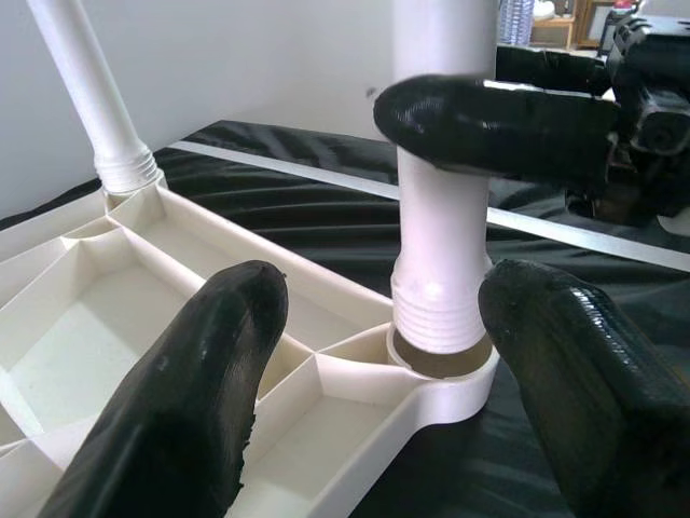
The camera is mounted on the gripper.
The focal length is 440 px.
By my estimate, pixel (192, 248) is 34.4 centimeters from the camera.
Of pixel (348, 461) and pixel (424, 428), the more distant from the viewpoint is pixel (424, 428).
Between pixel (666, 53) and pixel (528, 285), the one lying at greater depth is pixel (666, 53).
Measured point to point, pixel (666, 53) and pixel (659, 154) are 2.6 centimeters apart.
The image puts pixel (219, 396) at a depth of 6.2 centimeters.
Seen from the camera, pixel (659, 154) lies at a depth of 10.8 centimeters.
